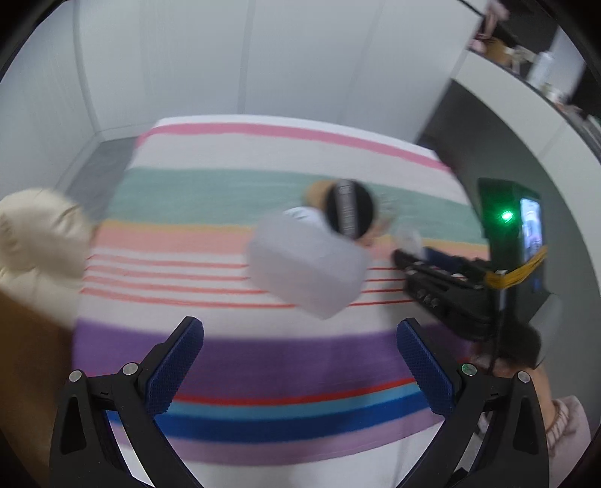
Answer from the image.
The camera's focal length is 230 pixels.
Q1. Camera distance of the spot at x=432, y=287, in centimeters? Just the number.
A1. 13.9

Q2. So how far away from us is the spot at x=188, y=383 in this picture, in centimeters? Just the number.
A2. 14.6

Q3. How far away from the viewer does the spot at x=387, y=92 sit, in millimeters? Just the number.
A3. 799

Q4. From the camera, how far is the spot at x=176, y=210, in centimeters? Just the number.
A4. 21.6

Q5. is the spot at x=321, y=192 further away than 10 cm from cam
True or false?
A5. True

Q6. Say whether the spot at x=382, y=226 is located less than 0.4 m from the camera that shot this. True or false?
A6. True

